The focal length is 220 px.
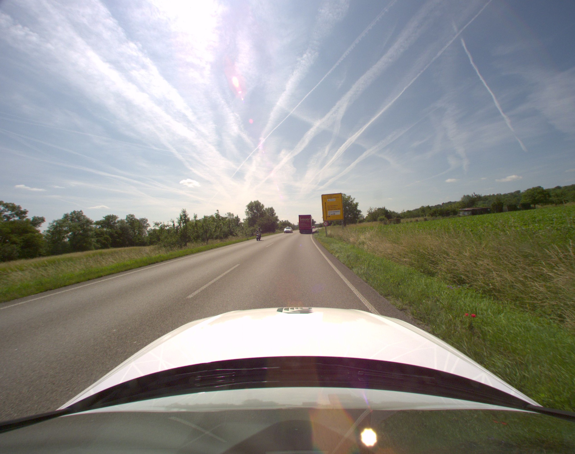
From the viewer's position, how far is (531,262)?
15.2ft

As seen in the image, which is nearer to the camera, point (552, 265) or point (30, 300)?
point (30, 300)

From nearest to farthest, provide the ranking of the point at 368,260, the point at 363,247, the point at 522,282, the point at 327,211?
the point at 522,282 < the point at 368,260 < the point at 363,247 < the point at 327,211

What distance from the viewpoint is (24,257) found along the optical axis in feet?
9.03

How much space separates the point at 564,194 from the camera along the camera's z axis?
258ft

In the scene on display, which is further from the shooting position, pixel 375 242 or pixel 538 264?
pixel 375 242

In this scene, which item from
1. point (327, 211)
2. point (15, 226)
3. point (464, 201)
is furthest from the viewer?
point (464, 201)

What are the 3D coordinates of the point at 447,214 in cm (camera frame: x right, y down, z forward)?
(4438, -308, 6127)

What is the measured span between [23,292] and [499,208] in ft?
255

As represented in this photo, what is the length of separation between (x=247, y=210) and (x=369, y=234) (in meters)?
60.2

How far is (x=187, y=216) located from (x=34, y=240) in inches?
945

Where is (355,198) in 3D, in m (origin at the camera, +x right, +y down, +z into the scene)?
(18.64, -7.97, 62.57)

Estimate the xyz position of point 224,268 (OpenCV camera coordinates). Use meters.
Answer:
(-2.52, 1.59, 8.08)

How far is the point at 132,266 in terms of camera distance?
904 centimetres

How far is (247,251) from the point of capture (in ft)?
44.2

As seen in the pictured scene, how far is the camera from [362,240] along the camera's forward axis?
14.5m

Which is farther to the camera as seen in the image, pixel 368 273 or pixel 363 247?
pixel 363 247

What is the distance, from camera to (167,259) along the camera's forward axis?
11.2m

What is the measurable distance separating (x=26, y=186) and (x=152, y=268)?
6624mm

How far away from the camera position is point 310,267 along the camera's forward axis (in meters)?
7.96

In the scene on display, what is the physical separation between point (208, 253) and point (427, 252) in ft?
38.0

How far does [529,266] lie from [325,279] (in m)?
4.16

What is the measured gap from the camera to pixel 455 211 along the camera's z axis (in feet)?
204
